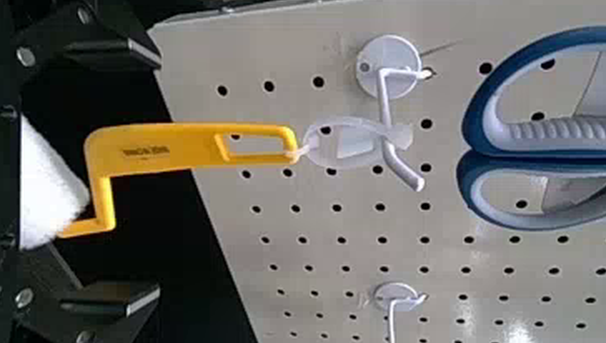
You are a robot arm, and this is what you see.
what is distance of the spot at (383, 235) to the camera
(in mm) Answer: Looks like 248 millimeters.
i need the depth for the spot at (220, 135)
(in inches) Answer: Maybe 5.5 inches.
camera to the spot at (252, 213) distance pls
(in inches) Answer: The spot at (252, 213) sits about 10.3 inches away.
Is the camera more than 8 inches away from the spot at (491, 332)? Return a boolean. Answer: True
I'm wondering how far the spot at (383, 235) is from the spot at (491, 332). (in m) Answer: Around 0.132 meters, point to point.
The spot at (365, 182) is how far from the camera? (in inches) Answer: 9.0 inches, roughly.
